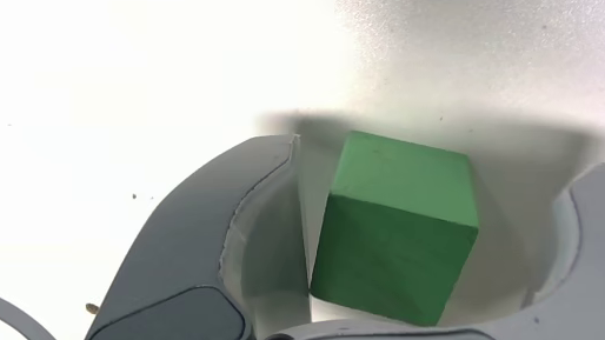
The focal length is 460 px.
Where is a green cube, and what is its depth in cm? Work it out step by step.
Position in the image: (400, 217)
Opposite edges: (325, 210), (471, 247)
Size in the image = sqrt((471 - 325)^2 + (247 - 210)^2) = 151 px
True size: about 3.9 cm
Distance = focal length * true size / size in the image = 460 * 3.9 / 151 = 11.9 cm
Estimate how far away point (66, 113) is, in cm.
17.9
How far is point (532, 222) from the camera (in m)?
0.155
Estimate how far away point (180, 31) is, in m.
0.150
